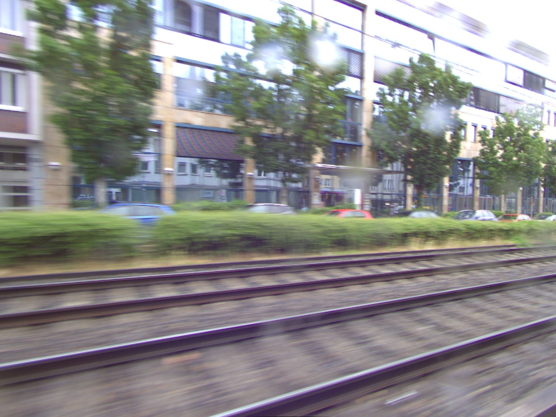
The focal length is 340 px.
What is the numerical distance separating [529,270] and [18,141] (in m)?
20.8

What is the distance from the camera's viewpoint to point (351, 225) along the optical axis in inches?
412

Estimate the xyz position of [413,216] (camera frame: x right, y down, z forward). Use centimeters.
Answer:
(506, 28, 1255)

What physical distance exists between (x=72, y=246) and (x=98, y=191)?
11.8 metres

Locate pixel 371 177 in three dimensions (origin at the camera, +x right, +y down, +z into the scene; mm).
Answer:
(7390, -2364, 26721)

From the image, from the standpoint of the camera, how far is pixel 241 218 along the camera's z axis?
8.83 m

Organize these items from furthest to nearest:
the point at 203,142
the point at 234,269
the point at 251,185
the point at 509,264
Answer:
1. the point at 251,185
2. the point at 203,142
3. the point at 509,264
4. the point at 234,269

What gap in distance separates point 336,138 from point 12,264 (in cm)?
2100

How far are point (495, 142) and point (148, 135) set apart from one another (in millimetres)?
34393

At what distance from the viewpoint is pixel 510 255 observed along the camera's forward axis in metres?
11.2

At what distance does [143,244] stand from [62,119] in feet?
27.2

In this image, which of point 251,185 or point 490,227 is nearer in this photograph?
point 490,227

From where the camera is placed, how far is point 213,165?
20.5m

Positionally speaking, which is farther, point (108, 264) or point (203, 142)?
point (203, 142)

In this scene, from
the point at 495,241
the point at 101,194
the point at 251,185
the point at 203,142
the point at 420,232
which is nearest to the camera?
the point at 420,232

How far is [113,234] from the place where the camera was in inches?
289

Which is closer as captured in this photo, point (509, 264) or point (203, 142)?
point (509, 264)

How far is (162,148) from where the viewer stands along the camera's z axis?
1882 cm

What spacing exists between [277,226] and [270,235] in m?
0.30

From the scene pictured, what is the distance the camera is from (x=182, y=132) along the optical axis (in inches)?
762

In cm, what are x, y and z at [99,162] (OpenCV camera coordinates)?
(-740, -182, 1454)

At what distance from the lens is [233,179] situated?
21075mm

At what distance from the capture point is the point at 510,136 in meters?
28.4
